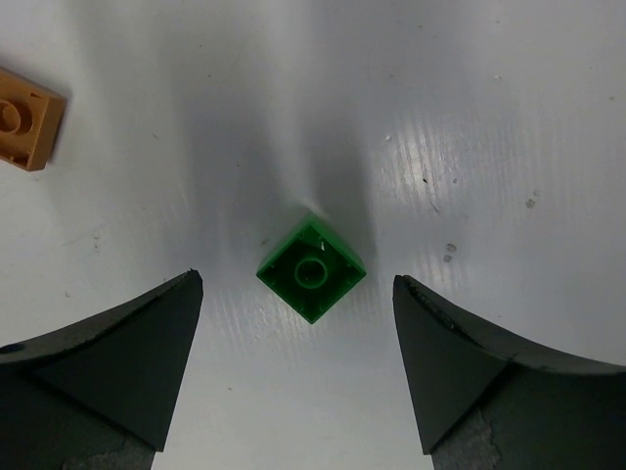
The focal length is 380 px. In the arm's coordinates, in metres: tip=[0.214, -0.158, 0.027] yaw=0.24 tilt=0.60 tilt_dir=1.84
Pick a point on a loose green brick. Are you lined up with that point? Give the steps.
Loose green brick: pixel (311, 267)
Going straight down, the gripper lands at: (297, 276)
Error right in the picture: about 0.005 m
Error up in the picture: about 0.003 m
Picture right, in the arm's axes = (cos(yaw), sin(yaw)) = (cos(0.24), sin(0.24)) = (0.971, 0.238)
Picture up, in the arm's axes = (-sin(yaw), cos(yaw)) = (-0.238, 0.971)
Move = error right * picture right + error up * picture up = 0.005 * (0.971, 0.238) + 0.003 * (-0.238, 0.971) = (0.004, 0.004) m
New position = tip + move = (0.214, -0.158) + (0.004, 0.004) = (0.218, -0.154) m
Distance to move = sqrt(0.004^2 + 0.004^2) = 0.006 m
Lined up (within 0.02 m)? 0.006 < 0.02, so yes
